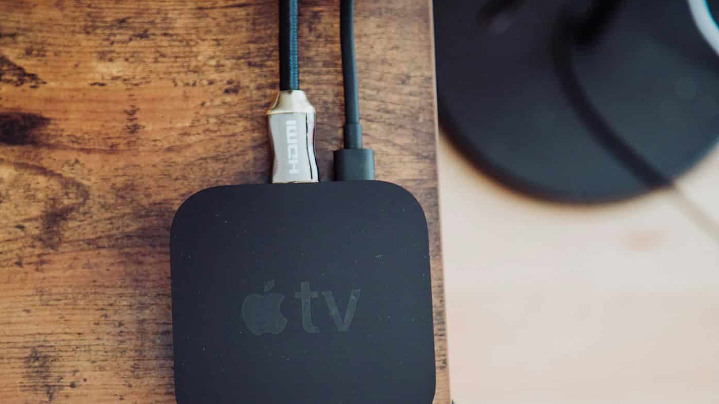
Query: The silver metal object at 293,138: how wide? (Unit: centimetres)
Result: 1.6 centimetres.
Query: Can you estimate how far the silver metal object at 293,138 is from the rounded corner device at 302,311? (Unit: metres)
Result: 0.067 metres.
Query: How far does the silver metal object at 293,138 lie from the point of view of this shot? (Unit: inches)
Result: 14.0 inches.
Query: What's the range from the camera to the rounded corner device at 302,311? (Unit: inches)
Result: 13.6 inches.
